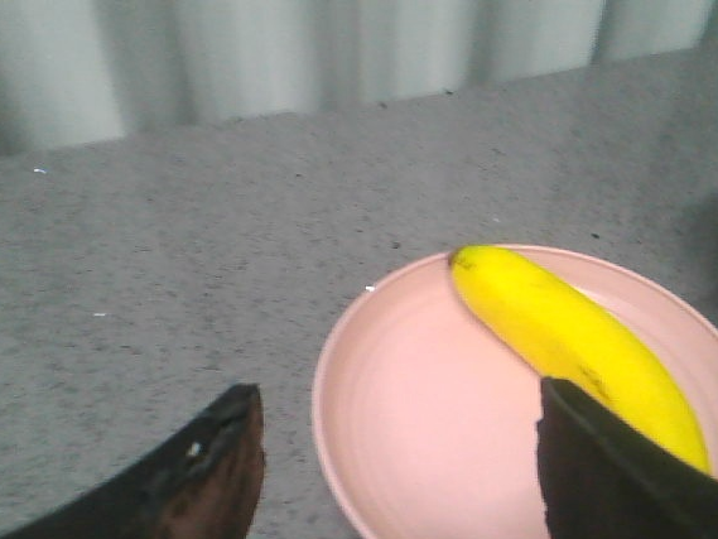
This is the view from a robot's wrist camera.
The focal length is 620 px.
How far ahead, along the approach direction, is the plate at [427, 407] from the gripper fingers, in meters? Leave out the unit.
0.165

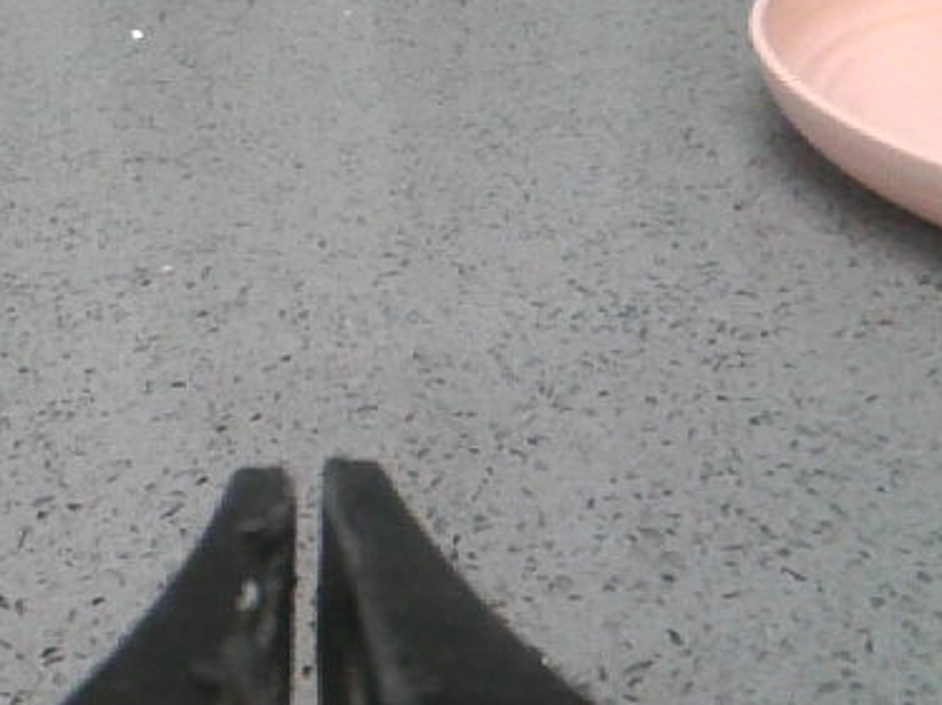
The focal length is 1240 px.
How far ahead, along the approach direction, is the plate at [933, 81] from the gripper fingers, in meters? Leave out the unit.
0.236

